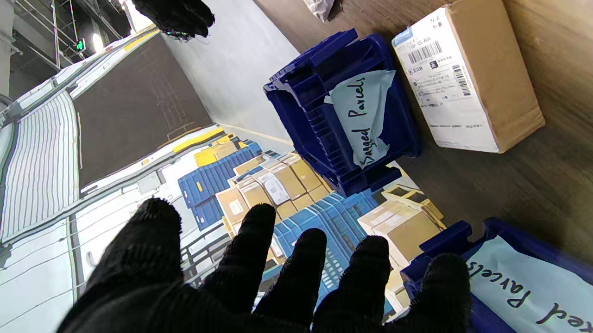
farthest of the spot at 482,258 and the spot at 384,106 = spot at 384,106
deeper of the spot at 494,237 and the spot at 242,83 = spot at 242,83
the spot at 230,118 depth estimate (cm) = 72.1
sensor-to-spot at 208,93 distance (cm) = 77.5
